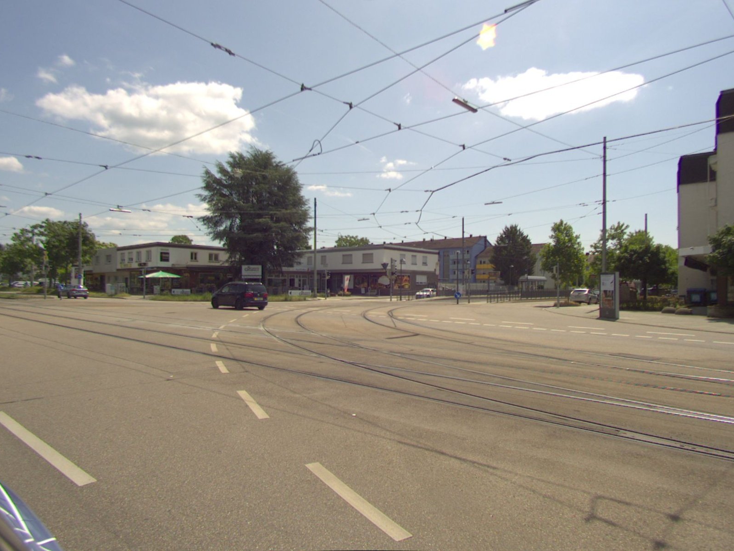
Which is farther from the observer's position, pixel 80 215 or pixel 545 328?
pixel 80 215

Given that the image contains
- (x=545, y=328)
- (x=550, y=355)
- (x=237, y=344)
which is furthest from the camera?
(x=545, y=328)

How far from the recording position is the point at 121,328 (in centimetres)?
1556

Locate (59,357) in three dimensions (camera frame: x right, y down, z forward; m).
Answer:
(-6.09, 1.57, 9.14)

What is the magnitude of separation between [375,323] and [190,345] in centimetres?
906

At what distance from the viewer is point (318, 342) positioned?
1205 cm

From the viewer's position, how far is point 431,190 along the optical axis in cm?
1946

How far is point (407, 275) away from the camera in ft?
224

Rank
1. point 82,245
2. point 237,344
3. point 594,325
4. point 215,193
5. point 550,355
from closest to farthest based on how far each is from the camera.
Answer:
1. point 550,355
2. point 237,344
3. point 594,325
4. point 215,193
5. point 82,245

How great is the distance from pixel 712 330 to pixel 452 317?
34.4 feet

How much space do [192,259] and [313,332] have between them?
60520 millimetres

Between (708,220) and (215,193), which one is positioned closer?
(708,220)

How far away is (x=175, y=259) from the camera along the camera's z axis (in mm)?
64310

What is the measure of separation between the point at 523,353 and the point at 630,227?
5032 centimetres

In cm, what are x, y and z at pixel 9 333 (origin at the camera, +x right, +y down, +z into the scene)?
(-1072, 169, 1385)

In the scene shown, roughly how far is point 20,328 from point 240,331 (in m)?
7.72

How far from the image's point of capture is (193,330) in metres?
15.0

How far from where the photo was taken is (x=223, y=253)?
69.8 meters

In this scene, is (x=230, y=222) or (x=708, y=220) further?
(x=230, y=222)

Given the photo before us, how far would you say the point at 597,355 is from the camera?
9975 mm

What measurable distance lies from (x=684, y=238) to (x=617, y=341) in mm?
32577

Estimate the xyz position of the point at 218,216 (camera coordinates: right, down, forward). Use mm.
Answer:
(-18633, -7197, 57449)

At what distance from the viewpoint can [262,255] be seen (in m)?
57.0
